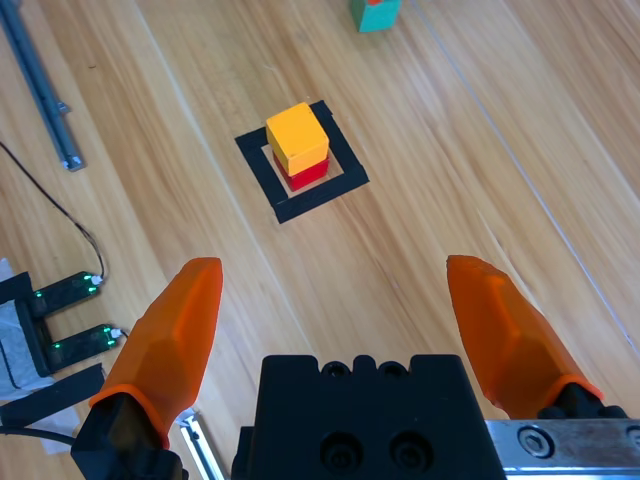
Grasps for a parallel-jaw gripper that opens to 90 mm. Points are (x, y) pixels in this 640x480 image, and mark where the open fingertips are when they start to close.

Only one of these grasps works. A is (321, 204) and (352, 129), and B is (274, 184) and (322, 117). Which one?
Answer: B

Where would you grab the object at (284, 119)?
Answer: [[274, 184], [320, 115]]

